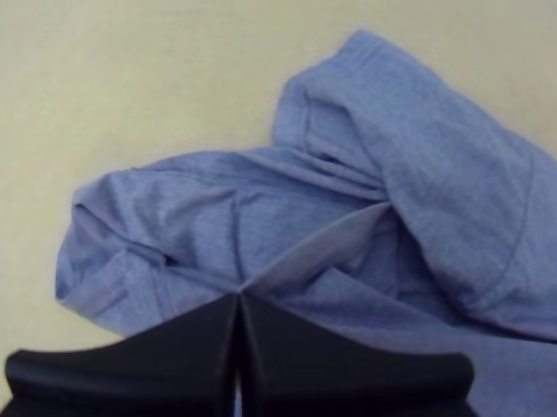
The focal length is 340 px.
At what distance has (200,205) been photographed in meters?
0.194

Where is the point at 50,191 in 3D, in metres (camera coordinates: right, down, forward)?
(-0.163, -0.013, 0.207)

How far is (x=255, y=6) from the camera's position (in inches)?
10.17

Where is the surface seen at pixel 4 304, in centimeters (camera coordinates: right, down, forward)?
(-19.5, 7.0, 18.2)

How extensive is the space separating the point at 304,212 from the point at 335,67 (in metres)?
0.113

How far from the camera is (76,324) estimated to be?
0.181 m

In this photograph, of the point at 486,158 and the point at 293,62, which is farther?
the point at 293,62

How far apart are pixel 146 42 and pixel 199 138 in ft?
0.368

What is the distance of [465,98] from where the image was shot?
0.766 feet

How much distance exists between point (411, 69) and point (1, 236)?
0.332m

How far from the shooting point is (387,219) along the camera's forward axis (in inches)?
7.50

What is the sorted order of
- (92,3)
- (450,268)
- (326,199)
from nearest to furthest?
1. (450,268)
2. (326,199)
3. (92,3)

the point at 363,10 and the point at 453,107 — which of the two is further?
the point at 363,10

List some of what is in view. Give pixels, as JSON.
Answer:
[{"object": "t-shirt", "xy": [321, 247]}]

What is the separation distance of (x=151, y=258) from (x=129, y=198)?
0.122 ft

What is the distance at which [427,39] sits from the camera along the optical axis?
0.251 metres

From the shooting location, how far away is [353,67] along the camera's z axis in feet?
0.756

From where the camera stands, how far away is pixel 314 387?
0.040 m
